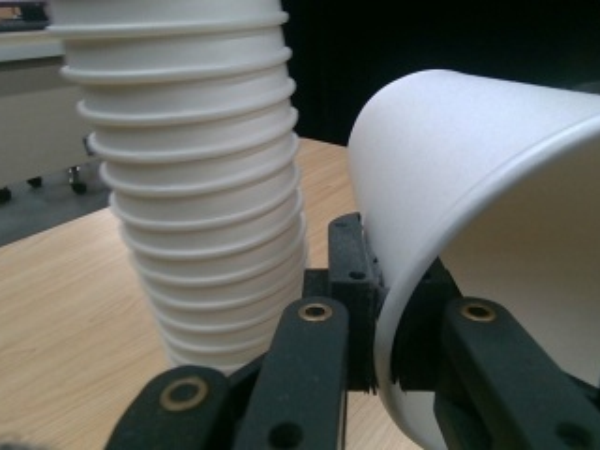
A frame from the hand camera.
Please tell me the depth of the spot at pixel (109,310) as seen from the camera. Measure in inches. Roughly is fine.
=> 13 in
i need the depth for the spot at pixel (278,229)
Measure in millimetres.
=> 185 mm
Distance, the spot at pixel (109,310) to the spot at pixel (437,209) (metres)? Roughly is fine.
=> 0.33 m
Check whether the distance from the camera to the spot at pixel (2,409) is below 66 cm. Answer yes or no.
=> yes
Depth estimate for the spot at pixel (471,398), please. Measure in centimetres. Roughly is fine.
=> 6 cm
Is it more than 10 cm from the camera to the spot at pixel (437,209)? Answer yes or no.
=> no
